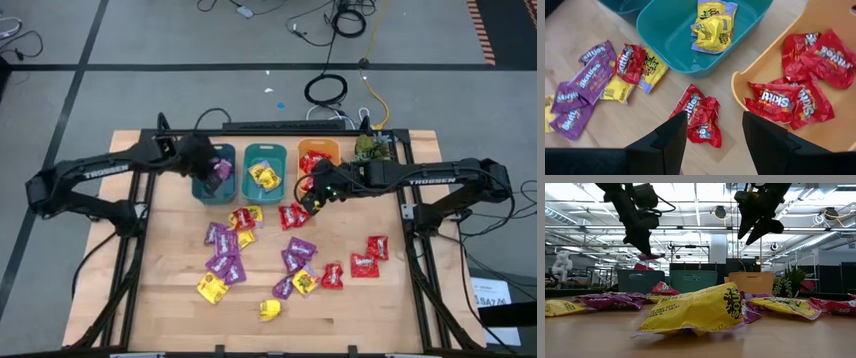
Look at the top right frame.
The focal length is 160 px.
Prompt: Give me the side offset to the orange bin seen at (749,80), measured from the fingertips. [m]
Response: Lining my fingers up with the orange bin seen at (749,80) takes a sideways move of 0.071 m to the right.

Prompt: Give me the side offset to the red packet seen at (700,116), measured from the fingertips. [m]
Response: Lining my fingers up with the red packet seen at (700,116) takes a sideways move of 0.011 m to the left.

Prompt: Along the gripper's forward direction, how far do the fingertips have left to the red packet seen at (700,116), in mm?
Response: Only counting the approach direction, the red packet seen at (700,116) is forward of the fingertip plane by 123 mm.

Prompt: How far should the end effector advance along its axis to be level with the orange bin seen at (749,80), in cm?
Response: Depth-wise, along the approach, the orange bin seen at (749,80) lies in front of the fingers by 15.4 cm.

